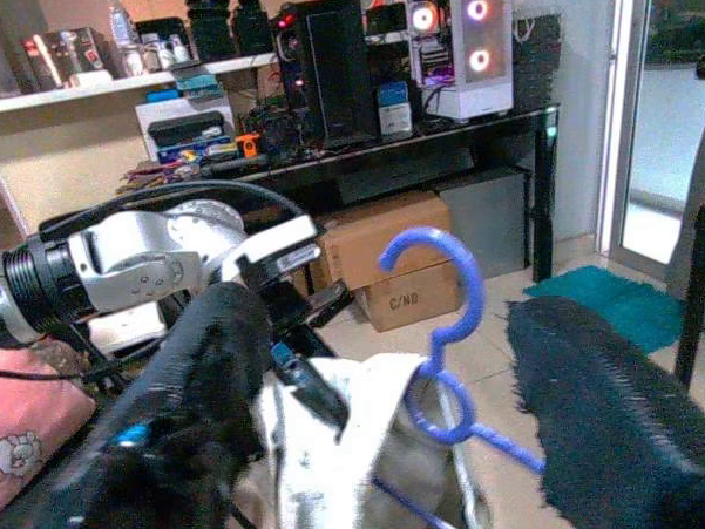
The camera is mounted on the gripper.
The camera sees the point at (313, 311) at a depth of 31.8 cm.
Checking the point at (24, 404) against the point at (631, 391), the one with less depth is the point at (631, 391).
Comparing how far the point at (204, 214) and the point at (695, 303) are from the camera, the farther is the point at (695, 303).
